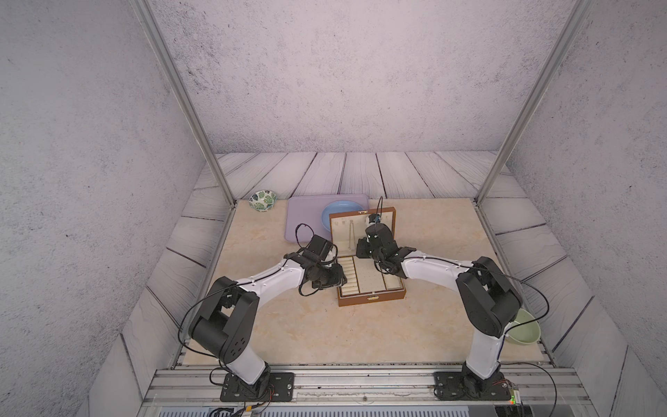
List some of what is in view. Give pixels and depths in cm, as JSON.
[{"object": "green leaf pattern bowl", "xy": [264, 200], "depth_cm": 121.9}]
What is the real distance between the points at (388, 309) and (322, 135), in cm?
68.9
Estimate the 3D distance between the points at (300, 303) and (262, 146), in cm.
63.1
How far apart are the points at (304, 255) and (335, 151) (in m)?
0.514
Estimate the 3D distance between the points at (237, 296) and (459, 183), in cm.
106.5
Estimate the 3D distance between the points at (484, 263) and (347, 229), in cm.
48.2
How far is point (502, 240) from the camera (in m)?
1.106
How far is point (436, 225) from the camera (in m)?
1.133
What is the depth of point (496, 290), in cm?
52.5
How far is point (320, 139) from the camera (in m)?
1.039
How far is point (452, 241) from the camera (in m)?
1.088
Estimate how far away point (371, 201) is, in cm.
126.6
